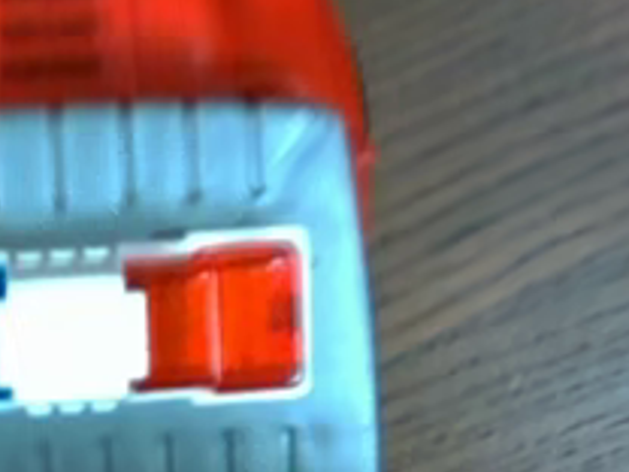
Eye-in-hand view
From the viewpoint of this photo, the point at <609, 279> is 15 centimeters away.
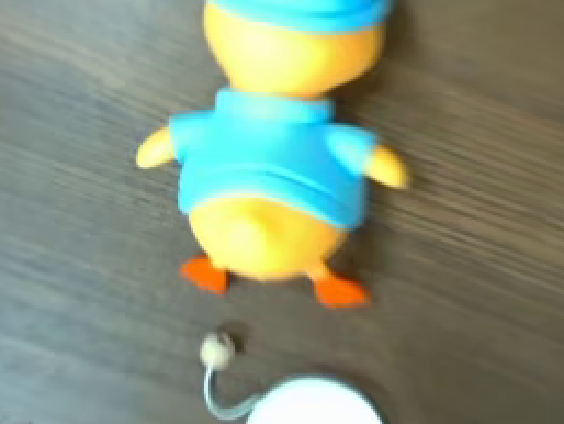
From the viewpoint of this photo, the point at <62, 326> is 26 centimeters away.
